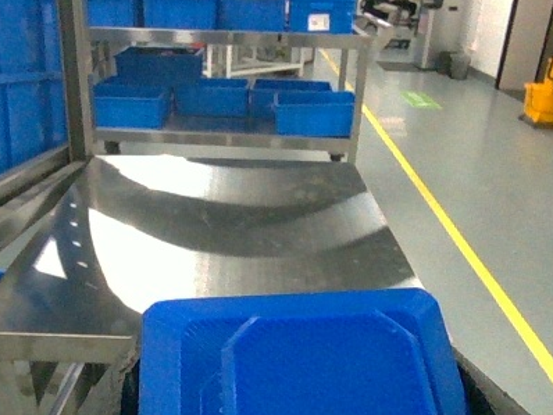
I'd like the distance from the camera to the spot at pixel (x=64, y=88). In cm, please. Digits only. 108.2
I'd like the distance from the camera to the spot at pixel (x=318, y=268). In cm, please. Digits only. 77.1
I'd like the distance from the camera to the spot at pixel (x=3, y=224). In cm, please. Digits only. 73.8
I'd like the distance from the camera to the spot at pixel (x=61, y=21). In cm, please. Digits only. 104.0
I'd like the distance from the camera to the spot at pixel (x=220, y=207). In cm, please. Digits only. 95.4
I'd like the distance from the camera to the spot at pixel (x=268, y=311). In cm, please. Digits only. 7.6
